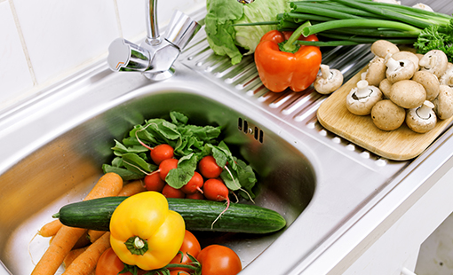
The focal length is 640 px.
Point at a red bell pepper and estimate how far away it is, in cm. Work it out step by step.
Position in the image: (287, 61)
Edge pixels: (255, 51), (318, 70)
Size in pixels = √((318 − 255)² + (70 − 51)²) = 66 px
Actual size ≈ 9.2 cm
Distance = focal length × actual size ÷ size in pixels = 640 × 9.2 ÷ 66 = 89.2 cm
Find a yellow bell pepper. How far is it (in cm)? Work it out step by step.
Position in the image: (146, 231)
Edge pixels: (135, 195), (157, 268)
Size in pixels = √((157 − 135)² + (268 − 195)²) = 76 px
Actual size ≈ 8.5 cm
Distance = focal length × actual size ÷ size in pixels = 640 × 8.5 ÷ 76 = 71.6 cm
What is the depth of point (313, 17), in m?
0.900
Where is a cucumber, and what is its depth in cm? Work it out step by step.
Position in the image: (187, 211)
Edge pixels: (54, 215), (283, 218)
Size in pixels = √((283 − 54)² + (218 − 215)²) = 229 px
Actual size ≈ 29.1 cm
Distance = focal length × actual size ÷ size in pixels = 640 × 29.1 ÷ 229 = 81.3 cm
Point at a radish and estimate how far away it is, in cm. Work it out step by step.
Position in the image: (217, 193)
Edge pixels: (211, 178), (222, 214)
Size in pixels = √((222 − 211)² + (214 − 178)²) = 38 px
Actual size ≈ 5.0 cm
Distance = focal length × actual size ÷ size in pixels = 640 × 5.0 ÷ 38 = 84.2 cm
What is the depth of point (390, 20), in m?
0.935
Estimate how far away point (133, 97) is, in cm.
93.6
